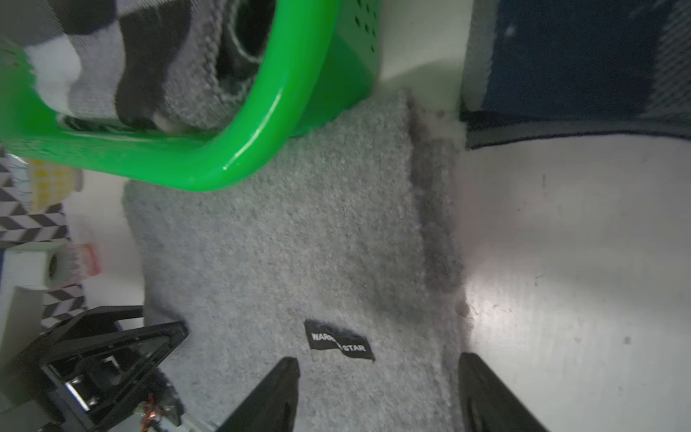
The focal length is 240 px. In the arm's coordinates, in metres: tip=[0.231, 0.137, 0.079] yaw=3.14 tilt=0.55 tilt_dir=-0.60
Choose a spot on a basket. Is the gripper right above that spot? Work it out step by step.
Basket: pixel (301, 74)
Where the gripper would land: (392, 310)
Gap right in the picture: about -0.008 m
Gap up in the picture: about 0.090 m
Picture right, in the arm's axes = (cos(yaw), sin(yaw)) = (cos(3.14), sin(3.14)) = (-1.000, 0.002)
Picture up, in the arm's axes = (-sin(yaw), cos(yaw)) = (-0.002, -1.000)
Move = gap right * picture right + gap up * picture up = -0.008 * (-1.000, 0.002) + 0.090 * (-0.002, -1.000) = (0.008, -0.090) m
New position = tip + move = (0.231, 0.137) + (0.008, -0.090) = (0.239, 0.047) m
Distance to move = sqrt(0.008^2 + (-0.090)^2) = 0.090 m
Lined up (within 0.02 m)? 0.090 >= 0.02, so no
